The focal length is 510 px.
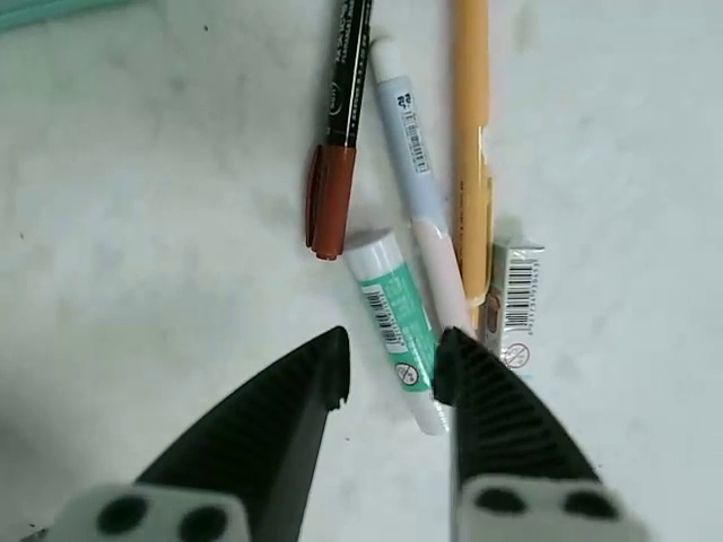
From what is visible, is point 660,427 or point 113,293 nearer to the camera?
point 113,293

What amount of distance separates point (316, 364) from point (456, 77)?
0.131 metres

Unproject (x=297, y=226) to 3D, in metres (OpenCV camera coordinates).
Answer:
(-0.028, -0.017, 0.190)

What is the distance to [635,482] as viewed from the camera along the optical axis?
0.797 ft

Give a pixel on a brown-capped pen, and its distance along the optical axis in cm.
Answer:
[340,113], 17.6 cm

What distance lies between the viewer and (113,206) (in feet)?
0.583

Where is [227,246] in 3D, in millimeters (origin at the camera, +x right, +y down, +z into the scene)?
(-53, -9, 187)

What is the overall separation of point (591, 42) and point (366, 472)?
19.4 centimetres

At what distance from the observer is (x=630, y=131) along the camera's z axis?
0.204m

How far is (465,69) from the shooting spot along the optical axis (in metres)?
0.185

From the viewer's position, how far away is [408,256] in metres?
0.198

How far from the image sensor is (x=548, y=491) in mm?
77

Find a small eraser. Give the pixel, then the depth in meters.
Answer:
[514, 306], 0.195 meters

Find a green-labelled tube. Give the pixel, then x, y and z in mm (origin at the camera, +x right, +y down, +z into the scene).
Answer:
(390, 322), at (6, 19, 188)

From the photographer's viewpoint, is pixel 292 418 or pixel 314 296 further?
pixel 314 296

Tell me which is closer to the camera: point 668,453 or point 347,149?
point 347,149

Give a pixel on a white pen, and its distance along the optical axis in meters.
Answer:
(412, 169), 0.187 meters

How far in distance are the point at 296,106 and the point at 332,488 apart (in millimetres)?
155

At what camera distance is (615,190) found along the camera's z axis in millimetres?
208

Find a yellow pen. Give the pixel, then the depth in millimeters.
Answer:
(473,136), 190 millimeters

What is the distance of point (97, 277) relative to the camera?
18.2 centimetres

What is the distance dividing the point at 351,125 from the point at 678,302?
0.534 ft
